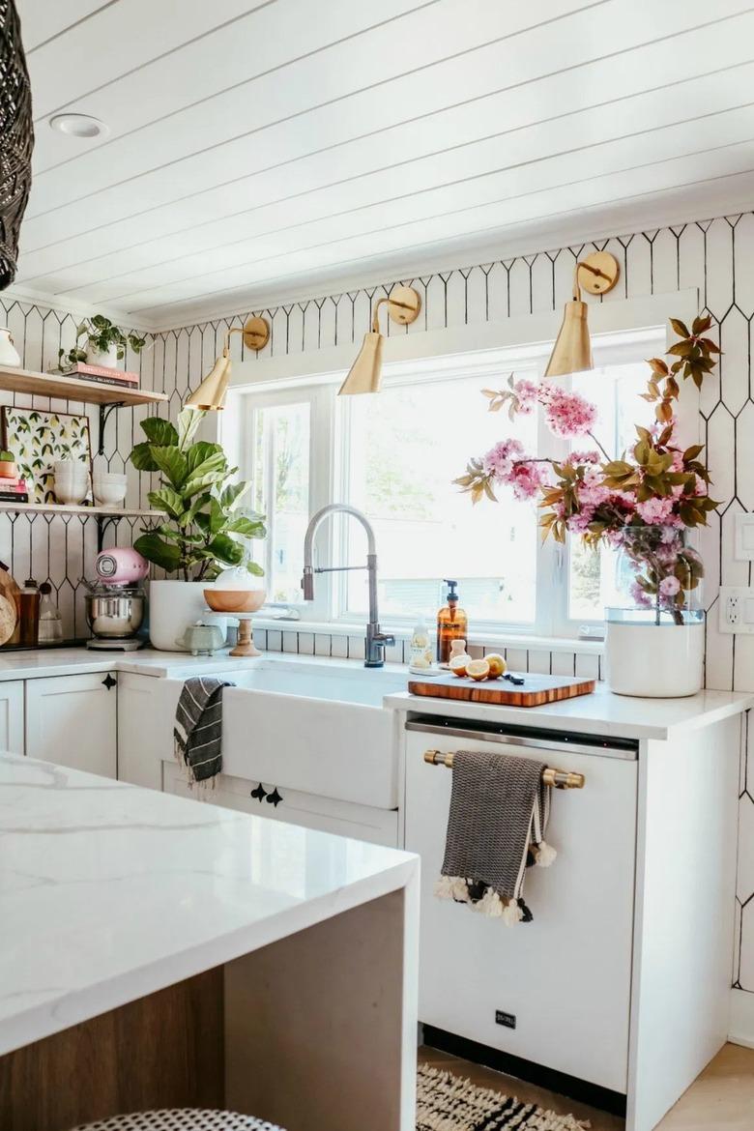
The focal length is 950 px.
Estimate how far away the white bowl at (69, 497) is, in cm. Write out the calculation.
Endpoints: (54, 495), (88, 497)
True span ≈ 12.9 cm
Apparent span = √((88 − 54)² + (497 − 495)²) = 34 px
Distance from the camera = focal length × true span ÷ apparent span = 950 × 12.9 ÷ 34 = 360.4 cm
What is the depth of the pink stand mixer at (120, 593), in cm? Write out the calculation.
Endpoints: (119, 548), (111, 650)
True span ≈ 38.6 cm
Apparent span = √((119 − 111)² + (650 − 548)²) = 102 px
Distance from the camera = focal length × true span ÷ apparent span = 950 × 38.6 ÷ 102 = 359.5 cm
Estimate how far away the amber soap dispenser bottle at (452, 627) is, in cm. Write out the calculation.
Endpoints: (448, 580), (446, 664)
True span ≈ 26.0 cm
Apparent span = √((448 − 446)² + (664 − 580)²) = 84 px
Distance from the camera = focal length × true span ÷ apparent span = 950 × 26.0 ÷ 84 = 294.0 cm
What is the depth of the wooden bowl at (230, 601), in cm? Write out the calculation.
Endpoints: (204, 600), (263, 602)
True span ≈ 21.3 cm
Apparent span = √((263 − 204)² + (602 − 600)²) = 59 px
Distance from the camera = focal length × true span ÷ apparent span = 950 × 21.3 ÷ 59 = 343.0 cm
